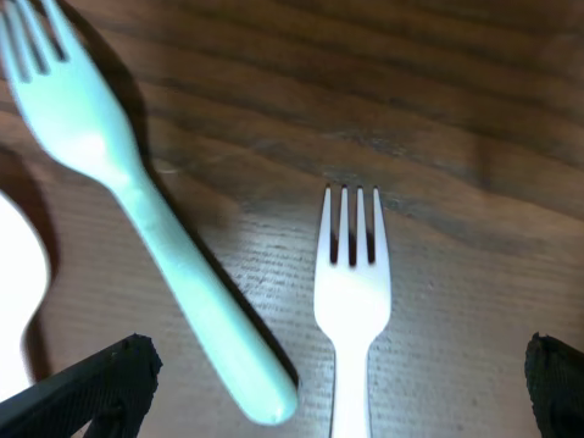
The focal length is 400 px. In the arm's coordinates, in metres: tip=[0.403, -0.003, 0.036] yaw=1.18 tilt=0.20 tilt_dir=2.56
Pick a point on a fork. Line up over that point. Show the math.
Fork: at (351, 283)
Going straight down, the gripper lands at: (330, 291)
Offset right in the picture ≈ 0.008 m
Offset up in the picture ≈ 0.002 m
Picture right, in the arm's axes = (cos(yaw), sin(yaw)) = (cos(1.18), sin(1.18)) = (0.381, 0.925)
Picture up, in the arm's axes = (-sin(yaw), cos(yaw)) = (-0.925, 0.381)
Move = offset right * picture right + offset up * picture up = 0.008 * (0.381, 0.925) + 0.002 * (-0.925, 0.381) = (0.001, 0.008) m
Goal = tip + move = (0.403, -0.003) + (0.001, 0.008) = (0.404, 0.005) m
Length of the move = sqrt(0.001^2 + 0.008^2) = 0.008 m
Lined up to begin with (within 0.02 m)? 0.008 < 0.02, so yes
